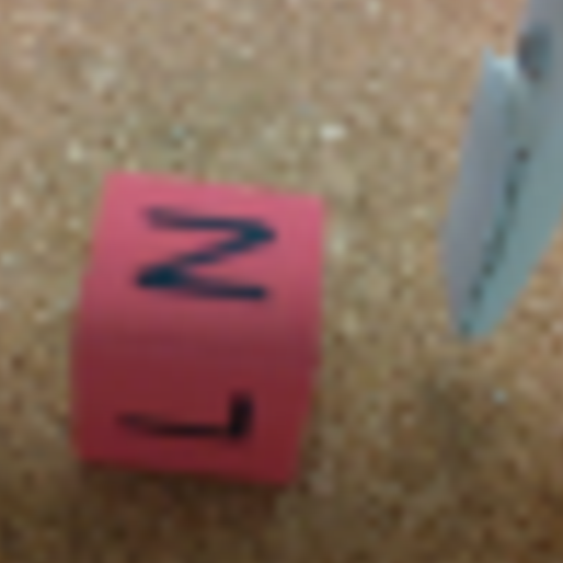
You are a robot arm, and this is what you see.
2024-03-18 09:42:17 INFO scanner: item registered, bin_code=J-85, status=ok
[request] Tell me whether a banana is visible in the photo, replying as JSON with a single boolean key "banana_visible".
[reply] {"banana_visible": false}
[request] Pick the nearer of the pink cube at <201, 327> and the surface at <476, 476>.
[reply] pink cube at <201, 327>
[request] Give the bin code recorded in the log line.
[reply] J-85
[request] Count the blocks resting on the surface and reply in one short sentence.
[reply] There is one block on the surface.
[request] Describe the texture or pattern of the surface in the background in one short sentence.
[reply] The surface is tan and speckled, with a grainy look like cork.
